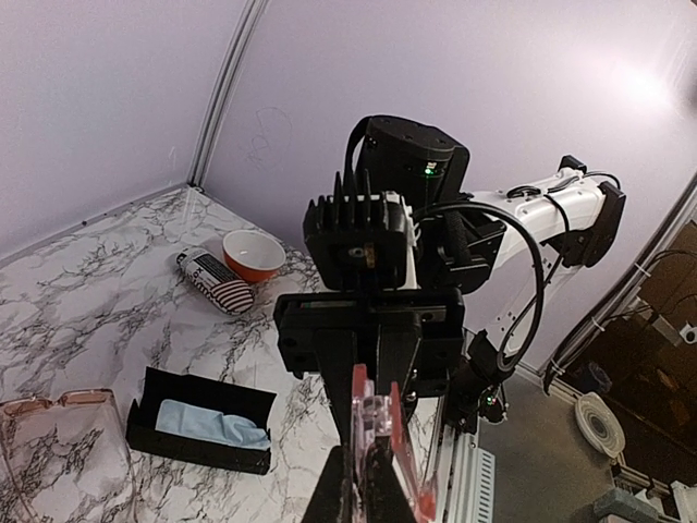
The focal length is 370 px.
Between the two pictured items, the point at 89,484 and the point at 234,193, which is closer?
the point at 89,484

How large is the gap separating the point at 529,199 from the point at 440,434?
0.399 metres

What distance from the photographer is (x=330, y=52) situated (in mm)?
677

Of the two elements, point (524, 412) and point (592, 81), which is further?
point (524, 412)

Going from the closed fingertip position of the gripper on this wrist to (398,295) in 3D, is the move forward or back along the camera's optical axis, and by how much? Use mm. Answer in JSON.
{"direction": "forward", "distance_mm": 97}

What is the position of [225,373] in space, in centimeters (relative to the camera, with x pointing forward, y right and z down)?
(47.0, -17.7, 14.2)

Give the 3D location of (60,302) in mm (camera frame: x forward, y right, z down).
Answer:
(411, -424, 48)

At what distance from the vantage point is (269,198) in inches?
33.64

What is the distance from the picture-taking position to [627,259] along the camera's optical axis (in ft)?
2.135

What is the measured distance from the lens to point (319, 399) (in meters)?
0.507

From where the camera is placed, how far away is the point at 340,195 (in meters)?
0.126

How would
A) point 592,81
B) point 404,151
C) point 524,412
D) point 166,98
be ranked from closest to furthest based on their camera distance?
point 404,151
point 592,81
point 166,98
point 524,412

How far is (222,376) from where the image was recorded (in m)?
0.464

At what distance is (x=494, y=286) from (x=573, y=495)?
18.81 inches

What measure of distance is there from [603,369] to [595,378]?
0.083 m

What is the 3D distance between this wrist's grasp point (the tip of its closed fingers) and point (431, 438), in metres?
0.498

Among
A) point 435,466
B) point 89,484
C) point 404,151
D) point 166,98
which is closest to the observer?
point 404,151

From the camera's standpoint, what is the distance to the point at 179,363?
0.446 metres

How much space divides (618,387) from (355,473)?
8.917 feet

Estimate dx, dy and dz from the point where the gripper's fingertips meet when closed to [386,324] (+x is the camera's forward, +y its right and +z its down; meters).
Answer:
(0.083, 0.014, -0.027)

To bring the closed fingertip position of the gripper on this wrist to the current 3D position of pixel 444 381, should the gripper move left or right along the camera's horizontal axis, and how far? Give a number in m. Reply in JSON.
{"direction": "right", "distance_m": 0.051}

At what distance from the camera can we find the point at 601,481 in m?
0.582

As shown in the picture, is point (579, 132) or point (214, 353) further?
point (579, 132)

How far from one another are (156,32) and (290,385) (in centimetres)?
63.7

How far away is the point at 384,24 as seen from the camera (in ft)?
2.046

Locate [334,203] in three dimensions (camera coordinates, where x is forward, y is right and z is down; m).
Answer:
(0.126, -0.007, -0.023)

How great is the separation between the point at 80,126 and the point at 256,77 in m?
0.415
